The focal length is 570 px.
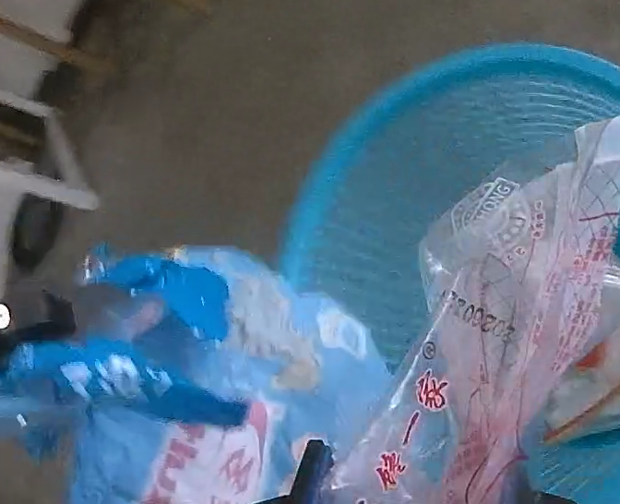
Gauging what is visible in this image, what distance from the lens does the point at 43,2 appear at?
4.864 feet

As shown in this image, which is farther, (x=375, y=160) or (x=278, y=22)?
(x=278, y=22)

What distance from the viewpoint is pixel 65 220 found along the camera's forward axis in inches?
48.41

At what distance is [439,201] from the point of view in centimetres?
36.2

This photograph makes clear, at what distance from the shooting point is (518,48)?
25.9cm

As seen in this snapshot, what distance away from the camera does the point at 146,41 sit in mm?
1161

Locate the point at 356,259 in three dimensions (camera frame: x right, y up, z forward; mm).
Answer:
(29, -5, 359)

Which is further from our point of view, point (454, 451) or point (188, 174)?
point (188, 174)

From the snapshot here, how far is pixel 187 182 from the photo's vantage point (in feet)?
2.850

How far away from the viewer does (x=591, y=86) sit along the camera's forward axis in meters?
0.236

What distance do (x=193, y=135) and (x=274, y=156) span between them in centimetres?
22.8

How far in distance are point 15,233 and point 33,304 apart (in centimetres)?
152.2

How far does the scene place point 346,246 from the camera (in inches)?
13.86

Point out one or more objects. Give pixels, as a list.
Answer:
- clear red-printed bag (477, 392)

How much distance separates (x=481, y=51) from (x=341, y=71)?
425mm

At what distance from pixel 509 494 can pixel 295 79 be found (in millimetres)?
712

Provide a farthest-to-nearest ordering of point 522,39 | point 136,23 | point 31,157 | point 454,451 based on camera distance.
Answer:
point 31,157, point 136,23, point 522,39, point 454,451

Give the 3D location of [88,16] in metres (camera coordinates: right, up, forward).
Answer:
(-0.721, 0.750, 1.597)
